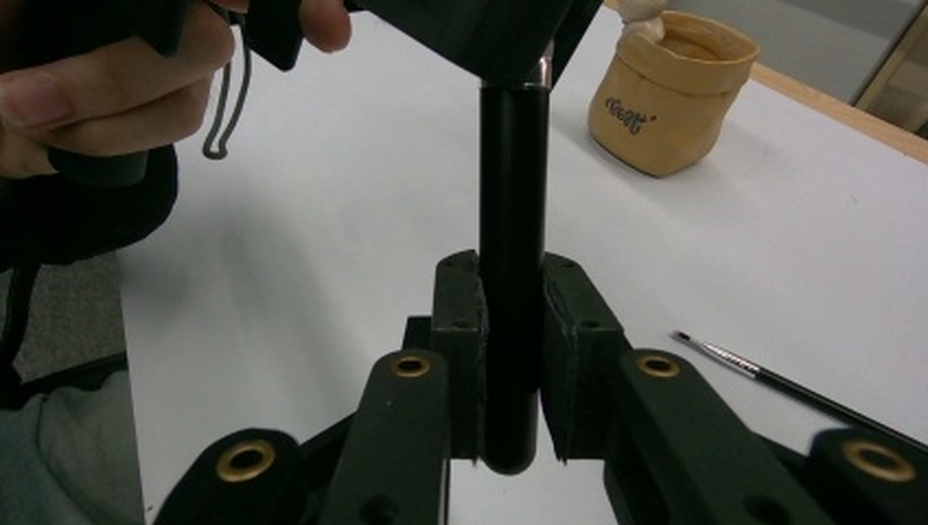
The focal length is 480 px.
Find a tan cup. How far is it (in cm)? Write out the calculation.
Pixel: (675, 79)
Edge pixels: (610, 62), (724, 119)
Apparent size = √((724 − 610)² + (119 − 62)²) = 127 px
Actual size ≈ 7.7 cm
Distance from the camera = focal length × actual size ÷ apparent size = 480 × 7.7 ÷ 127 = 29.1 cm
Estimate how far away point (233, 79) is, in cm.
36.7
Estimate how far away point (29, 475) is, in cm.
26.6
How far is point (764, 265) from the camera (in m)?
0.258
